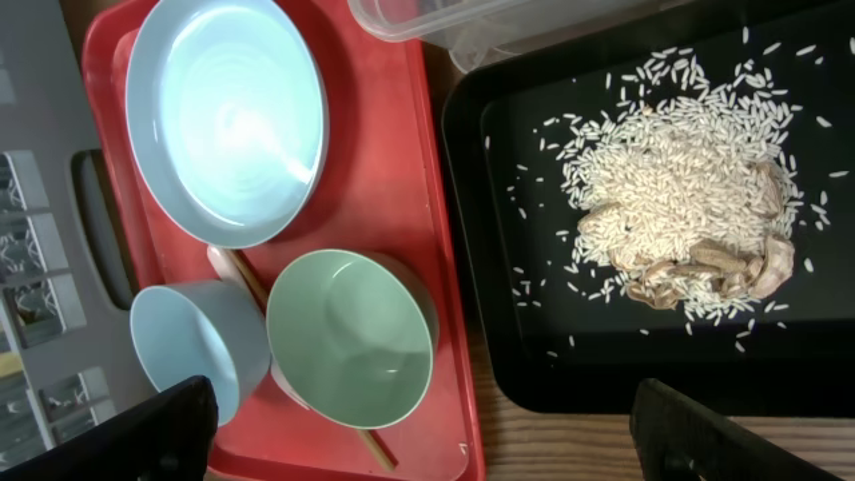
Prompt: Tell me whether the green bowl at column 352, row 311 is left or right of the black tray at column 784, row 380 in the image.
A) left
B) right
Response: A)

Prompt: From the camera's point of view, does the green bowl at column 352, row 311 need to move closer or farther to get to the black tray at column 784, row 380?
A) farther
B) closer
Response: B)

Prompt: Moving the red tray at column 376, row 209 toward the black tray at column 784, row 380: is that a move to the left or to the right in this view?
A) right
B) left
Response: A)

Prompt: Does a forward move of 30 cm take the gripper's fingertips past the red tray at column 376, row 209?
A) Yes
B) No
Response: A)

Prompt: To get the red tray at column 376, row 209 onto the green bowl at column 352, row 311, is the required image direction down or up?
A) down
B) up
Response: A)

